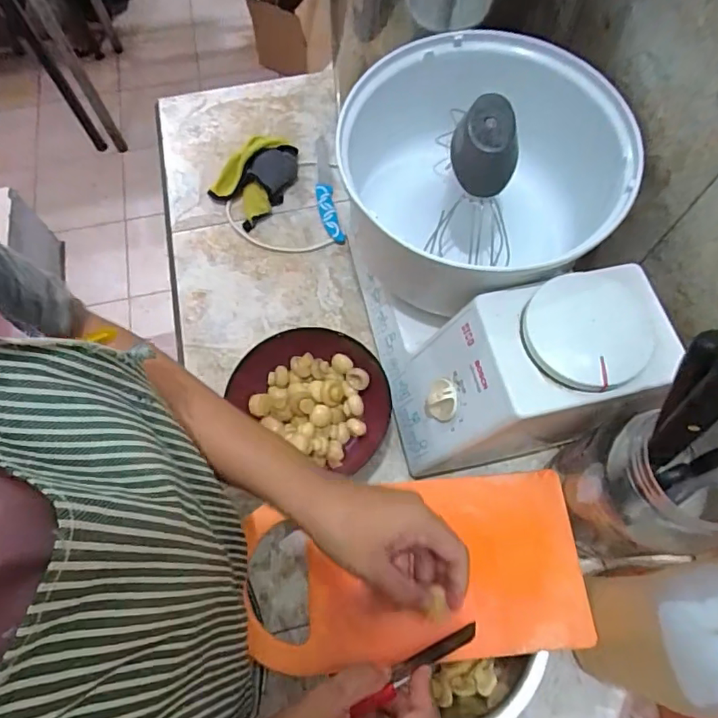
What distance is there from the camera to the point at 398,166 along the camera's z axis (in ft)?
2.007

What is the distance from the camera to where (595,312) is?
407 millimetres

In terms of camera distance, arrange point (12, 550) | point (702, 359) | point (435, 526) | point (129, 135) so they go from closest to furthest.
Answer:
point (12, 550), point (702, 359), point (435, 526), point (129, 135)

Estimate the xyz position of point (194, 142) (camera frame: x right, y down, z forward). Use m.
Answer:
(-0.237, -0.312, 0.738)

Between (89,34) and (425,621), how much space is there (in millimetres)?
2316

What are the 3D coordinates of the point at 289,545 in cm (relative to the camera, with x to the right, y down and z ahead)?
(-7.2, 19.3, 53.2)

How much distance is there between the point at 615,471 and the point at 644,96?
336 mm

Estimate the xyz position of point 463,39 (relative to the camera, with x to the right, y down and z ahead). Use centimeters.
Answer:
(10.5, -31.9, 51.3)

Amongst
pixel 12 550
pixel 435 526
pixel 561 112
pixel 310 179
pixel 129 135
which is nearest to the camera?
pixel 12 550

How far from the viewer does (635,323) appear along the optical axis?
0.405 metres

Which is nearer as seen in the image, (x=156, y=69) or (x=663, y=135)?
(x=663, y=135)

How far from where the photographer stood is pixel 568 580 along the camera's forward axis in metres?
0.433

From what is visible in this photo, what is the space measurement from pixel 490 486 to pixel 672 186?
0.311 m

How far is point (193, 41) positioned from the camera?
6.446 feet

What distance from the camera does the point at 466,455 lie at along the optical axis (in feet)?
1.623

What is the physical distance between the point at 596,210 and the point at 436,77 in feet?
0.691

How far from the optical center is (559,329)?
409 mm

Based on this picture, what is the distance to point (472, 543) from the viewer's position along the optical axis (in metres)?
0.450

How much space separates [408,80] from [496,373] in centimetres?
31.9

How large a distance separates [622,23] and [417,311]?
0.324 metres

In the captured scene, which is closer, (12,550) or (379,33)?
(12,550)

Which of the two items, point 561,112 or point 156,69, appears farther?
point 156,69

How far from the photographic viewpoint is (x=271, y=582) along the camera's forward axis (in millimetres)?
518
